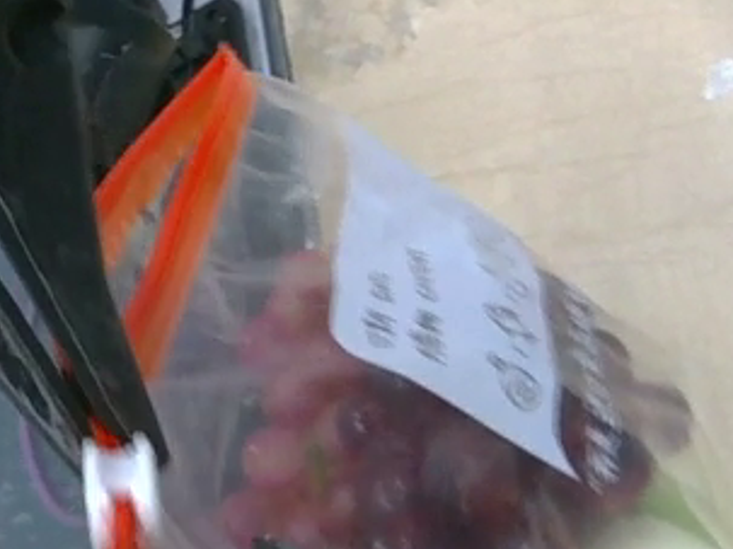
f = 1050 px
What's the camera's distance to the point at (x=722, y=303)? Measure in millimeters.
406 mm

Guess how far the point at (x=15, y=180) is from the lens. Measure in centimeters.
12.0 cm

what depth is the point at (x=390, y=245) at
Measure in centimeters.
23.9 cm

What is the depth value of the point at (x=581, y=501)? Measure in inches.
9.4 in

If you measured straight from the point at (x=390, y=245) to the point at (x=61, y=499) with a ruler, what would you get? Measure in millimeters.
348 mm

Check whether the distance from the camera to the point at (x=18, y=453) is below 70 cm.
yep

